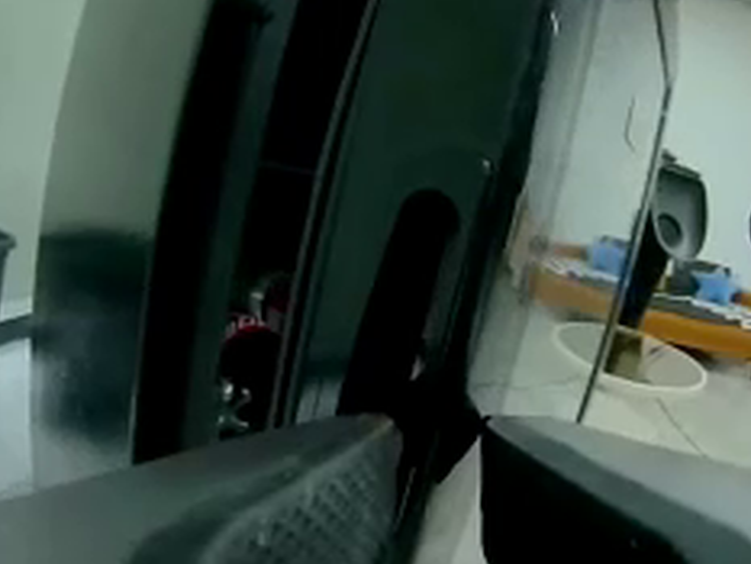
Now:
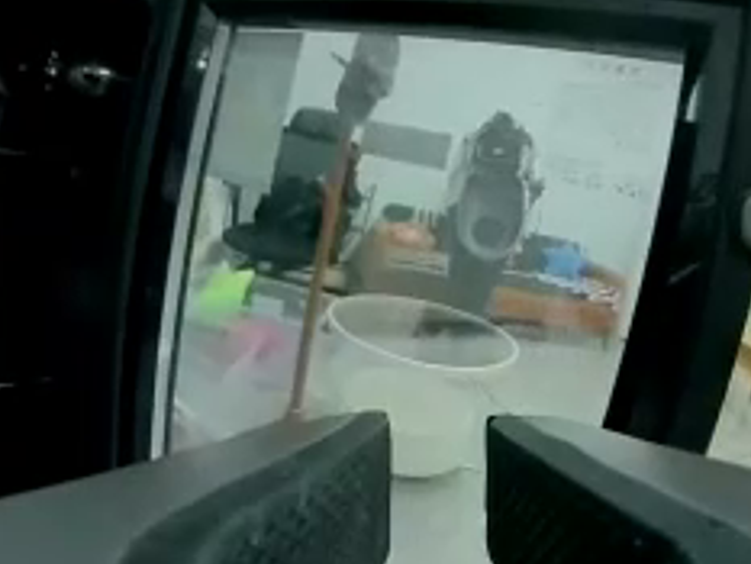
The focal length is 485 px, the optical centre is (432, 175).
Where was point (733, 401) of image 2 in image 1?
out of view
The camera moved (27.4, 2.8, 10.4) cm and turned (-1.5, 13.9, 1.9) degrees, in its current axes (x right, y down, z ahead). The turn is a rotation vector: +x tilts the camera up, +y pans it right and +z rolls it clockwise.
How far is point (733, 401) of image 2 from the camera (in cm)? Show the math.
Same point in image 1: out of view, so can't triangulate
Depth by eye ≈ 252.8 cm
